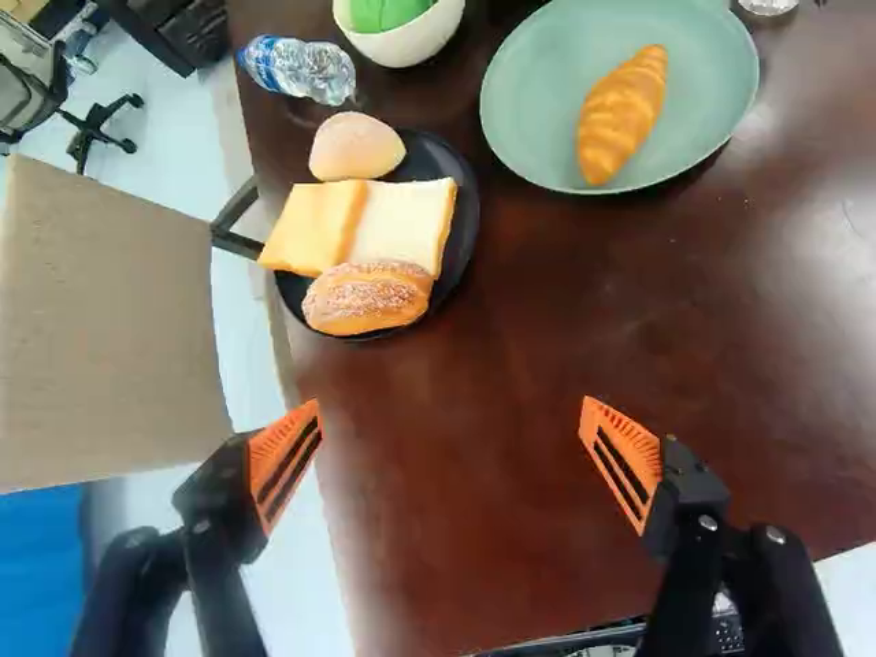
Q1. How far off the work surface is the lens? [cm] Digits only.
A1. 31

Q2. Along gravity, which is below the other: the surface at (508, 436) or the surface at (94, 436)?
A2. surface at (508, 436)

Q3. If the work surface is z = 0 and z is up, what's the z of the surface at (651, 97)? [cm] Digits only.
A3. 4

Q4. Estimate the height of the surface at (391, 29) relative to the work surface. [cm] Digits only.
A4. 6

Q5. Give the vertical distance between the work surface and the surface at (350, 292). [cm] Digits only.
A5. 7

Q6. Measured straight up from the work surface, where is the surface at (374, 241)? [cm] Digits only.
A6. 2

